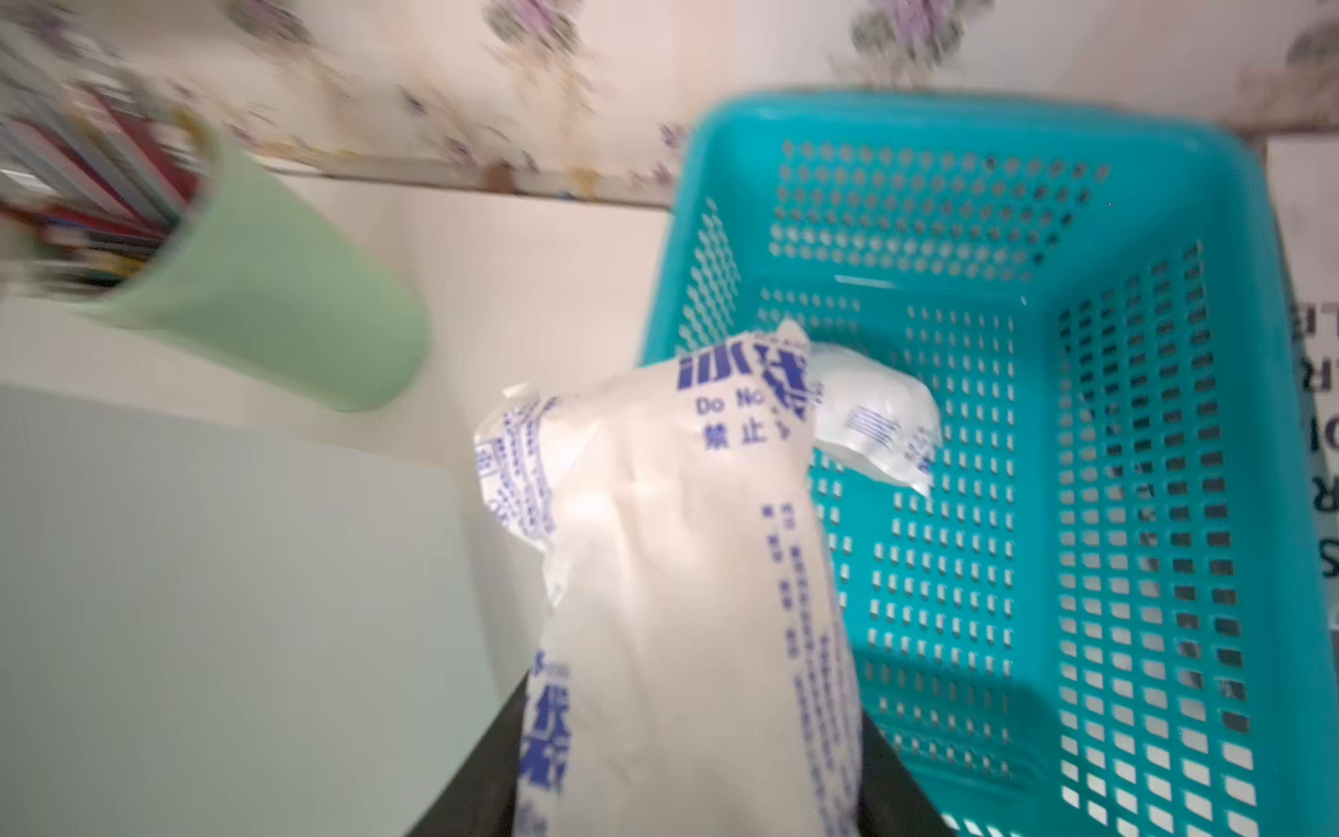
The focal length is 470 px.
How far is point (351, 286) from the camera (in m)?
0.286
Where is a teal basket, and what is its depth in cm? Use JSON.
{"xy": [1085, 614], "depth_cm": 24.0}
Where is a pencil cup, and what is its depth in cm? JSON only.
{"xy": [258, 289], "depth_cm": 23.7}
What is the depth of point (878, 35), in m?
0.275
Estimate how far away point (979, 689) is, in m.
0.259
